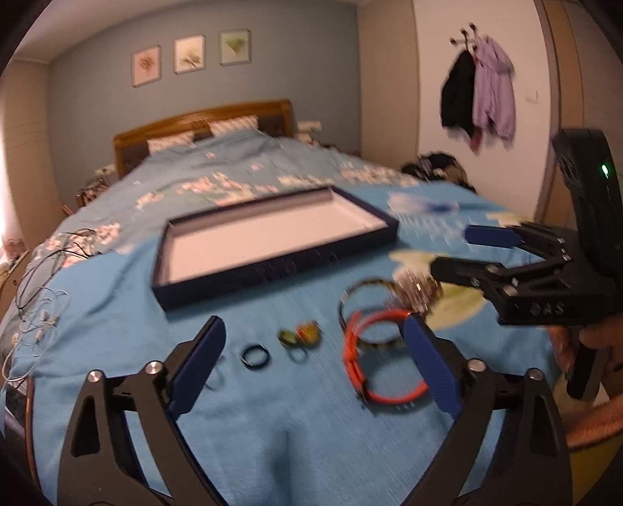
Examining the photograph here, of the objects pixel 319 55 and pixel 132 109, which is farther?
pixel 319 55

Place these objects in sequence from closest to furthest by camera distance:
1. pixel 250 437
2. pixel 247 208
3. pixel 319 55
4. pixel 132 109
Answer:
1. pixel 250 437
2. pixel 247 208
3. pixel 132 109
4. pixel 319 55

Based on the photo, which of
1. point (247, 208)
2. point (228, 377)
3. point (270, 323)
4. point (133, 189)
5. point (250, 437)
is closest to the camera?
point (250, 437)

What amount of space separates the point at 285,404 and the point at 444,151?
6.704 ft

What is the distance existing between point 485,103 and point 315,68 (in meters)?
1.766

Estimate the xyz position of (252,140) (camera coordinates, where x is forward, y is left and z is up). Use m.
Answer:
(1.768, 0.506, 0.905)

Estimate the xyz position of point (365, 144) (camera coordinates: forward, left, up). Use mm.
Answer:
(2581, -602, 1256)

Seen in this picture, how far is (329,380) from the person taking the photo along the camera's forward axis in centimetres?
15.1

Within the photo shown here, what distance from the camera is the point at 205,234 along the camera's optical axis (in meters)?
0.346

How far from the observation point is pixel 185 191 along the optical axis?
0.671 meters

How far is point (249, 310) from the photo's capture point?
0.213 meters

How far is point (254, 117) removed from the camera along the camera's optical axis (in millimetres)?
1922

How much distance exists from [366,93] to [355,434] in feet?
9.416

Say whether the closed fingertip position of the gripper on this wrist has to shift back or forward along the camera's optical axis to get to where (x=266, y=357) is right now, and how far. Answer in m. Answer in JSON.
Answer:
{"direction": "forward", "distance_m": 0.037}

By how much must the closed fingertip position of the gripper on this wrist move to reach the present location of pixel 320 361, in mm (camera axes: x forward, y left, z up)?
(35, -5, -47)

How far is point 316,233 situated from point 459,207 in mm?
300

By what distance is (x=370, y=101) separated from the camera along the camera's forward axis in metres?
2.219

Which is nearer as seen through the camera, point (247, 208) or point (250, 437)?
point (250, 437)

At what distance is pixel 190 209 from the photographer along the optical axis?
0.561m

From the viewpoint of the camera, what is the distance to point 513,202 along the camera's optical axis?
116.9 cm

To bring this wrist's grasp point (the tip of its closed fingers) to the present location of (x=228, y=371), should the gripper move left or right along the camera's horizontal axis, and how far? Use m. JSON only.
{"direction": "left", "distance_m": 0.064}

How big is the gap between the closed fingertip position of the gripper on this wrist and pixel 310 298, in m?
0.095

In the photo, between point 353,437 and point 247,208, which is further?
point 247,208

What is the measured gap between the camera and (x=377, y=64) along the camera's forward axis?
6.153 ft

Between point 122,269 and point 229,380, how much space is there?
0.804ft

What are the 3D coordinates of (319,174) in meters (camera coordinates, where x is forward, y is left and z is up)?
(1.006, -0.023, 0.334)

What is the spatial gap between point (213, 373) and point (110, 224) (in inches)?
36.90
